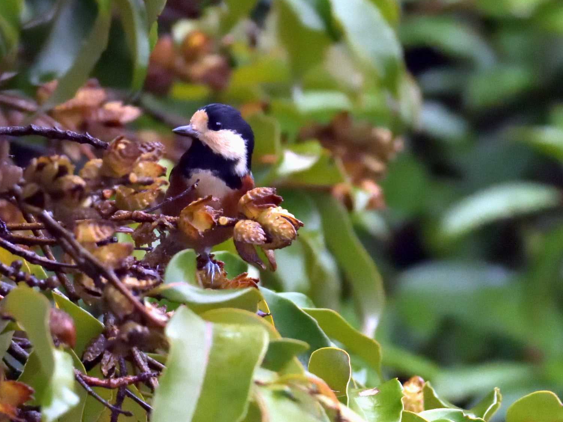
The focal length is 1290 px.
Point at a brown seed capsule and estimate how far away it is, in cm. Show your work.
Pixel: (279, 227)
Edges: (267, 208), (290, 244)
Apparent size = √((290 − 267)² + (244 − 208)²) = 43 px
Actual size ≈ 1.5 cm
Distance from the camera = focal length × actual size ÷ apparent size = 1290 × 1.5 ÷ 43 = 45.0 cm
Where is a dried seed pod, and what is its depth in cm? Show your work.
Pixel: (48, 170)
Edges: (24, 176), (73, 163)
Apparent size = √((73 − 24)² + (176 − 163)²) = 51 px
Actual size ≈ 1.7 cm
Distance from the camera = focal length × actual size ÷ apparent size = 1290 × 1.7 ÷ 51 = 43.0 cm
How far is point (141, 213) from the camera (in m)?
0.47
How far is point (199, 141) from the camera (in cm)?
68.3
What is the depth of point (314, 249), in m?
0.68
